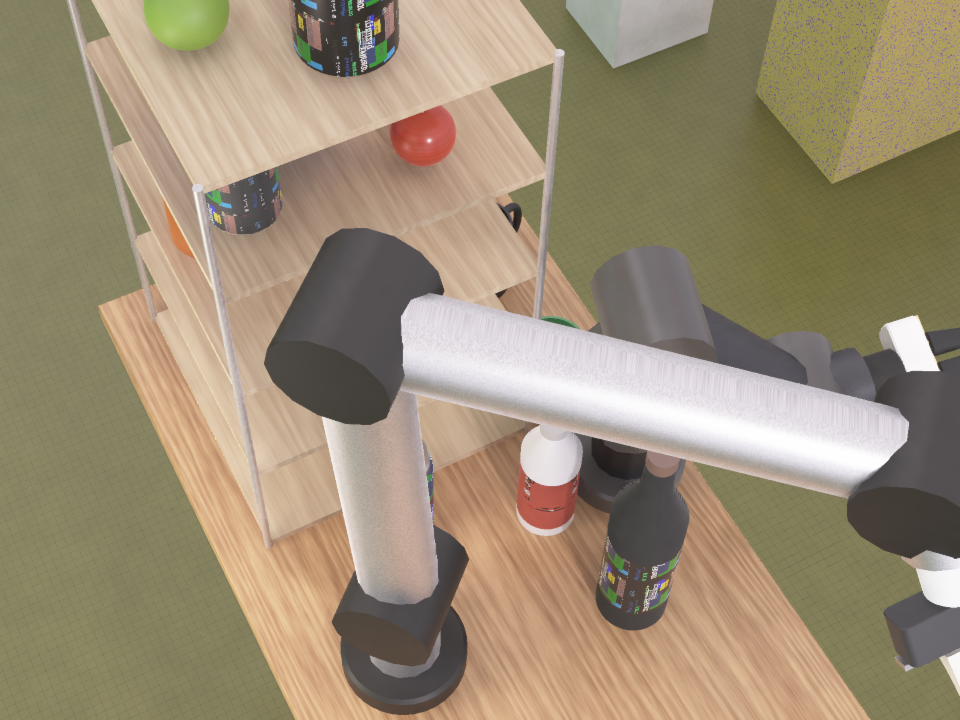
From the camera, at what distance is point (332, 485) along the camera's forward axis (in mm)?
1741

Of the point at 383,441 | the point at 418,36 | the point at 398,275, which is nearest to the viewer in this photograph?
the point at 398,275

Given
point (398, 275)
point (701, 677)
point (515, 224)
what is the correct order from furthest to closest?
point (515, 224), point (701, 677), point (398, 275)

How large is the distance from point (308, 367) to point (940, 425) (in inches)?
18.16

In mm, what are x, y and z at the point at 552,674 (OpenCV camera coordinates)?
(75, 324, 1633)

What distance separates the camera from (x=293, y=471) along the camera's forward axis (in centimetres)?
175.0

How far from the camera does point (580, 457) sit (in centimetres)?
162.6

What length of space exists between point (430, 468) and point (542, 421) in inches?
18.62

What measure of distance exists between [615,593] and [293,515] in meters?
0.364

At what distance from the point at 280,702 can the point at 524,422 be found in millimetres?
958

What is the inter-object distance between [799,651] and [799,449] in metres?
0.564

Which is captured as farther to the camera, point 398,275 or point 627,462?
point 627,462

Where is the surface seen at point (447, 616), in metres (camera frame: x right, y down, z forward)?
(-0.033, 0.263, 1.629)

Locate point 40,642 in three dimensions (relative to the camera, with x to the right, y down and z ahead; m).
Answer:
(-0.714, 0.459, 2.576)

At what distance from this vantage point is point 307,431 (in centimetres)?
160.8

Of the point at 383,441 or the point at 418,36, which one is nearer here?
the point at 383,441

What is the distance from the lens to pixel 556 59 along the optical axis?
1302mm

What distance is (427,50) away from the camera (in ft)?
4.264

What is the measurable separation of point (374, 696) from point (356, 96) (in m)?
0.630

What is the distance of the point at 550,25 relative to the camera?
338.0cm

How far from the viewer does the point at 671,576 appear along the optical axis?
158.7 centimetres

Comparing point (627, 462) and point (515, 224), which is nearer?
point (627, 462)

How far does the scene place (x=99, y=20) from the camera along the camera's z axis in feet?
11.033
